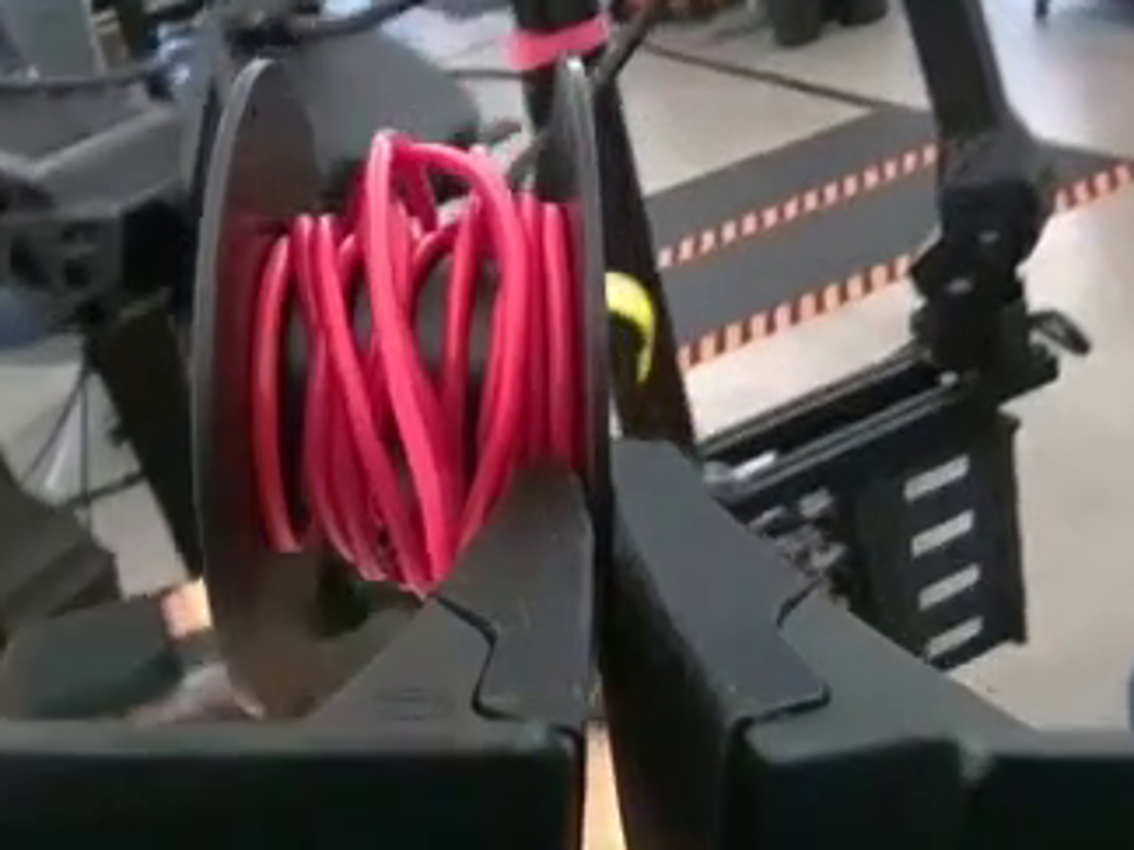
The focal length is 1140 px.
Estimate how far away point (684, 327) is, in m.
2.51
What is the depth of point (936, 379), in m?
0.76
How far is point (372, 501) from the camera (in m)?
0.12
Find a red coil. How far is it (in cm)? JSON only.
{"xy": [400, 491], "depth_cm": 11.7}
